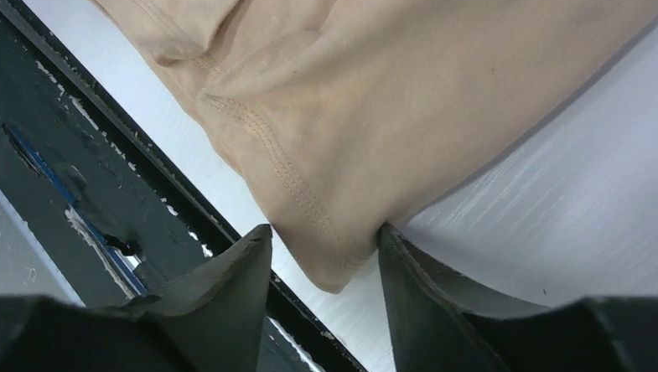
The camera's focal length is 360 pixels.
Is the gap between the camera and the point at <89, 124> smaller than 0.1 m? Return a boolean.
False
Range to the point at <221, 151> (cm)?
16.9 cm
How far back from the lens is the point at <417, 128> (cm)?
13.1 cm
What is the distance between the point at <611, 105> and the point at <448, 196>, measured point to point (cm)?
5.8 cm
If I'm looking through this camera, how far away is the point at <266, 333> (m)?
0.185 m
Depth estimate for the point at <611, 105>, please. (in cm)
11.4 cm
